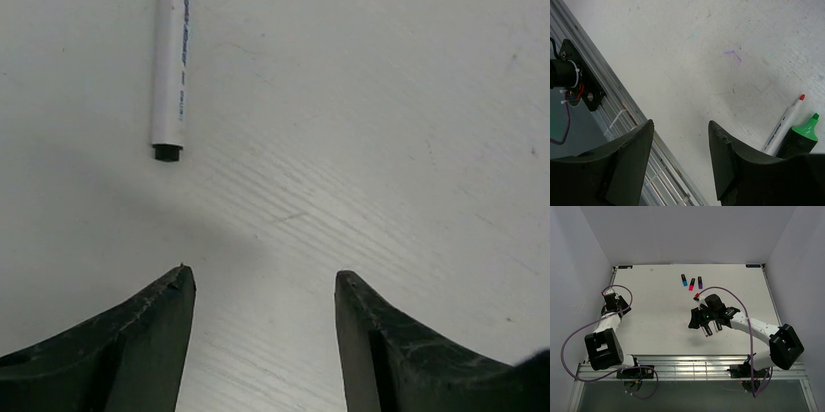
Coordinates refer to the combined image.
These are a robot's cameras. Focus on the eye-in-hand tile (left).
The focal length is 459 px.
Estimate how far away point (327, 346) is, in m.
0.223
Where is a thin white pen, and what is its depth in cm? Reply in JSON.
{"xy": [172, 50], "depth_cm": 18.9}
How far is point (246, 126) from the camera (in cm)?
20.3
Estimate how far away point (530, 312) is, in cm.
24.8
